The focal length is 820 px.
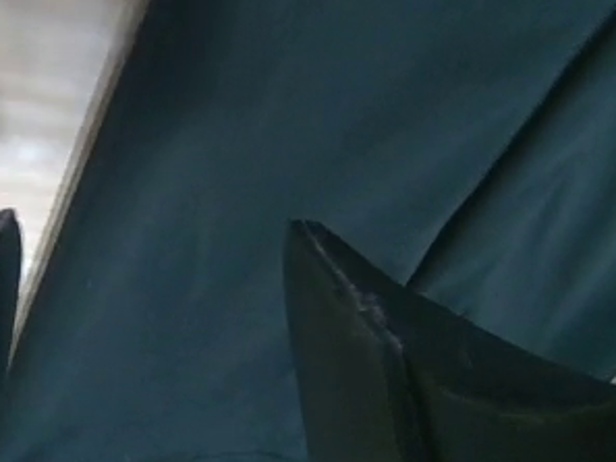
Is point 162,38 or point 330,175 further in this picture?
point 330,175

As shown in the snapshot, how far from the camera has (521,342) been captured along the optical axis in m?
0.297

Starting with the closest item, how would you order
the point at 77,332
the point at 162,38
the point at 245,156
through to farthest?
the point at 162,38 < the point at 245,156 < the point at 77,332

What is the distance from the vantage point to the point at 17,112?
0.151m

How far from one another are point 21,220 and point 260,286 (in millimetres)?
69

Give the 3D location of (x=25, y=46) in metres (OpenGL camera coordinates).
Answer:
(-0.051, 0.034, -0.141)

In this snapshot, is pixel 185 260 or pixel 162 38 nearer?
pixel 162 38

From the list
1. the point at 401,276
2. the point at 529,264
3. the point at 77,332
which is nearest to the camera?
the point at 77,332

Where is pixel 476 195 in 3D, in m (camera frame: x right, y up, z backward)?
(0.044, 0.010, -0.226)

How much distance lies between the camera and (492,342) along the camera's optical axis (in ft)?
0.318

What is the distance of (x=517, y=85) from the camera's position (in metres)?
0.200

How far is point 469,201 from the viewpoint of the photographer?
0.744 ft

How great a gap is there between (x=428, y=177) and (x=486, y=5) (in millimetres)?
49

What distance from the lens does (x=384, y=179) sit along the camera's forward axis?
20.5 cm

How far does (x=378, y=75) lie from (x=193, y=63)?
0.043 metres

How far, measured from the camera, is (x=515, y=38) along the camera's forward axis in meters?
0.188

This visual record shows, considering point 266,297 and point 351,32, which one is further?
point 266,297

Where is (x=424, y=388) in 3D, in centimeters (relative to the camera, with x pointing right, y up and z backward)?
(1.0, -1.4, -8.0)

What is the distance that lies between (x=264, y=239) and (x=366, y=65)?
0.171 feet

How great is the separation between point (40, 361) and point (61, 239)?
4.3 centimetres

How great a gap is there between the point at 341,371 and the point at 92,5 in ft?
0.257

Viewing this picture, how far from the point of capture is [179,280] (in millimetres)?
204

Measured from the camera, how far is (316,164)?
0.192 meters
